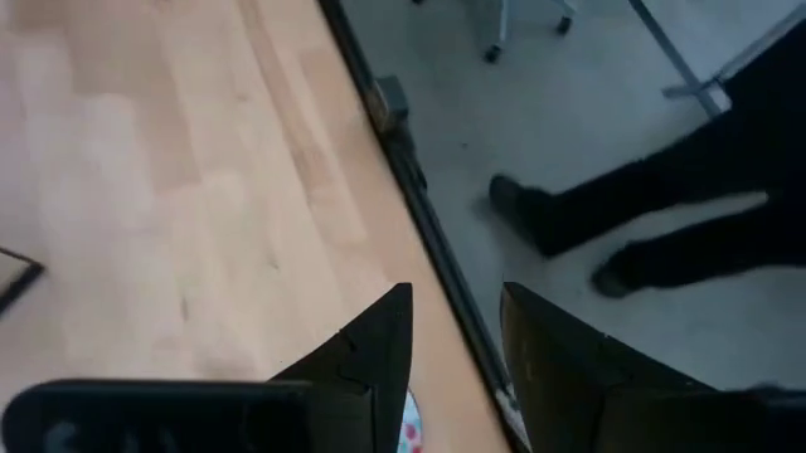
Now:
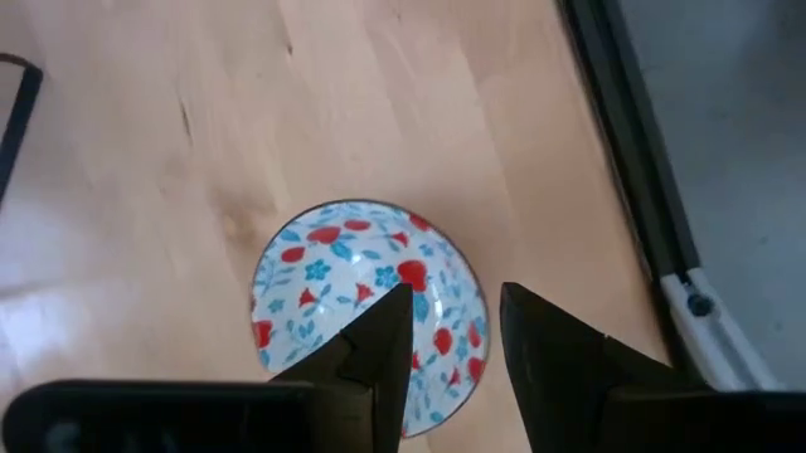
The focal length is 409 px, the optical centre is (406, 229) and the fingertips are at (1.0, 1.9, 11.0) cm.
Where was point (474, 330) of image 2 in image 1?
[409, 433]
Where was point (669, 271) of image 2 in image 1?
[498, 388]
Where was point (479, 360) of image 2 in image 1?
[418, 446]
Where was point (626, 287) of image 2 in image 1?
[479, 402]
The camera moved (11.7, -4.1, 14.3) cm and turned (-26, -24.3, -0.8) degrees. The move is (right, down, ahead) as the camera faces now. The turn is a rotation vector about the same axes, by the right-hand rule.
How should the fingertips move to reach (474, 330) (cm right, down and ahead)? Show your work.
Same point in image 1: (409, 433)
Lens distortion: small
Corrected for the turn = (409, 433) rotated by (26, 24.3, 0.8) degrees = (585, 240)
Shift in x = 585 - 474 = 111 px
Pixels from centre = 585 - 406 = 179 px
Depth = (focal length * move right - pixels from centre * move ahead) / shift = (409 * 11.7 - 179 * 14.3) / 111 = (4785.3 - 2559.7) / 111 = 2225.6 / 111 = 20.1 cm
Right of the camera = (x - centre x) * depth / focal length = (474 - 406) * 20.1 / 409 = 3.3 cm
Down from the camera = (y - centre y) * depth / focal length = (330 - 229) * 20.1 / 409 = 5.0 cm
From the fingertips = (right, down, depth) - fingertips = (3.3, 5.0, 20.1) - (1.0, 1.9, 11.0) = (2.3, 3.1, 9.1) cm
If I closed now, would that point be between the fingertips? no
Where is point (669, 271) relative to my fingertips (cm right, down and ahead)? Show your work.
Same point in image 1: (498, 388)
Lens distortion: small
Corrected for the turn = (498, 388) rotated by (26, 24.3, 0.8) degrees = (698, 207)
Shift in y = 207 - 271 = -64 px
Pixels from centre = 207 - 229 = -22 px
Depth = (focal length * move down - pixels from centre * move ahead) / shift = (409 * (-4.1) - (-22) * 14.3) / (-64) = (-1676.9 - (-314.6)) / (-64) = -1362.3 / (-64) = 21.3 cm
Right of the camera ≈ 13.9 cm
Down from the camera ≈ 2.2 cm
From the fingertips = (right, down, depth) - fingertips = (13.9, 2.2, 21.3) - (1.0, 1.9, 11.0) = (12.9, 0.3, 10.3) cm
If I closed now, would that point be between the fingertips? no
